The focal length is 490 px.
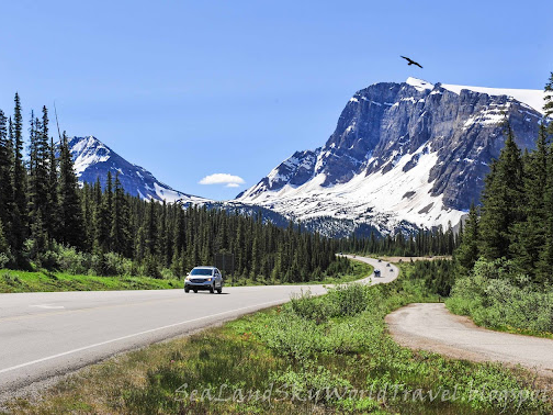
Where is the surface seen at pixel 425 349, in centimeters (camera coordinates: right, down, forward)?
(381, 366, 1293)

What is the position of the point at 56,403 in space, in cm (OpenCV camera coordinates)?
(-282, 251, 617)

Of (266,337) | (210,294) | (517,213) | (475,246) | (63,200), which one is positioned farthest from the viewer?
(63,200)

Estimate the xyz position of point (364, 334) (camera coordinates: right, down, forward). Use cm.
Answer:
(221, 319, 1256)

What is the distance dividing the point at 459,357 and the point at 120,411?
28.2ft

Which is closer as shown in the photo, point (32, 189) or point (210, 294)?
point (210, 294)

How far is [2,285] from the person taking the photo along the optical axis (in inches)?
981

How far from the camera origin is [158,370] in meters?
8.41

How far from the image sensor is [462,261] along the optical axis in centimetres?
5259

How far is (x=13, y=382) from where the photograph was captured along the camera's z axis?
702 centimetres

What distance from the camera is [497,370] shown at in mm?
9178

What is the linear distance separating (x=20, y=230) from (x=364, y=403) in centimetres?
4449

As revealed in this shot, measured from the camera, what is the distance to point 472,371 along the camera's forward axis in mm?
9816

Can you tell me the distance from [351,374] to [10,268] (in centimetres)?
3050

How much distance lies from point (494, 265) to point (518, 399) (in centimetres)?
3348

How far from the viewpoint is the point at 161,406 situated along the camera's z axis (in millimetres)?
6303

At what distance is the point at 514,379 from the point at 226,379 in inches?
188

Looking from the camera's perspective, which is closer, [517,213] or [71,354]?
[71,354]

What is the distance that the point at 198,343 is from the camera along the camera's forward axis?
38.5 ft

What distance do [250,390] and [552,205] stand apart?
3067 centimetres

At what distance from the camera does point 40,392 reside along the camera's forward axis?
6.62 m

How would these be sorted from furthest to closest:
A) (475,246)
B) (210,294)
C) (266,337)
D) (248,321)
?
(475,246), (210,294), (248,321), (266,337)

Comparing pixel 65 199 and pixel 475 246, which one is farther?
pixel 65 199
